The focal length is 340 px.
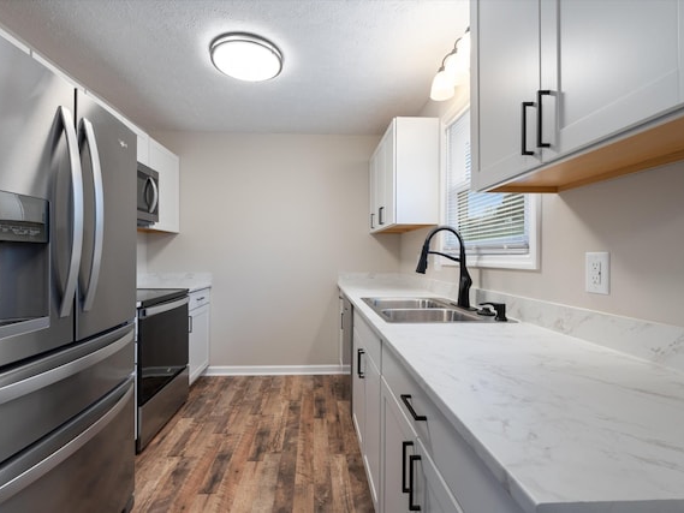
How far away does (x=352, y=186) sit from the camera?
11.4 feet

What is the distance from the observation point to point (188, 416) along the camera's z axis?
246 centimetres

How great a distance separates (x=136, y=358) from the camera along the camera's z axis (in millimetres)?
1934

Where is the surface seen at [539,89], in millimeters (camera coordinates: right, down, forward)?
(498, -424, 883)

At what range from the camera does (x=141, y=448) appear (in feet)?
6.45

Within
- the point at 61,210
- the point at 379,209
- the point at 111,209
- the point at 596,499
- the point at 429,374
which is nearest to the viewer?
the point at 596,499

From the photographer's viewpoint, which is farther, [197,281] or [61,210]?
[197,281]

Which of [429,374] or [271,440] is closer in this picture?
[429,374]

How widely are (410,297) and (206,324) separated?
201 centimetres

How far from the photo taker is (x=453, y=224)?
234 cm

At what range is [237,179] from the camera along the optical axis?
11.0ft

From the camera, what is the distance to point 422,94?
260cm

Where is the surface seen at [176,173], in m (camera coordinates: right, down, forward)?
(-1.60, -0.80, 3.21)

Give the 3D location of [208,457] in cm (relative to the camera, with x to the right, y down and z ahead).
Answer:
(-78, 117, 196)

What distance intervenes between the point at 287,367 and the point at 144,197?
203 centimetres

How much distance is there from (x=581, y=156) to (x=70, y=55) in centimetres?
268

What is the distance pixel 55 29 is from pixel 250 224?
1.94m

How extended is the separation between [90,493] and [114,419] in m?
0.24

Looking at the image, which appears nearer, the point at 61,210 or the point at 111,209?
the point at 61,210

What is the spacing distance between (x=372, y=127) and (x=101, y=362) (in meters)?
2.88

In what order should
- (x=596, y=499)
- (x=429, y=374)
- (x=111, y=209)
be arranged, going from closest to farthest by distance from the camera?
(x=596, y=499), (x=429, y=374), (x=111, y=209)

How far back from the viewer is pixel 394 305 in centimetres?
214

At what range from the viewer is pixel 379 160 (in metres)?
2.95
